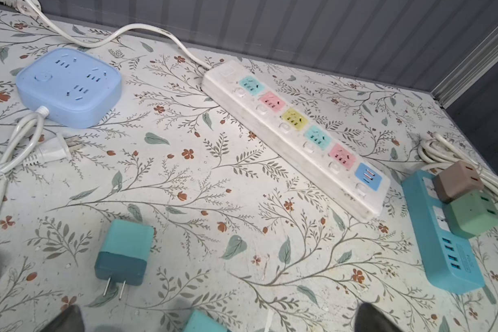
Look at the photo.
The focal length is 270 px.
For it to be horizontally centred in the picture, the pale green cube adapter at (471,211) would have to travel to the left.
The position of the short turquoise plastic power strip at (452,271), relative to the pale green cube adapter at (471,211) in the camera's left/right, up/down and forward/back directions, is 0.040 m to the left, 0.062 m down and 0.019 m back.
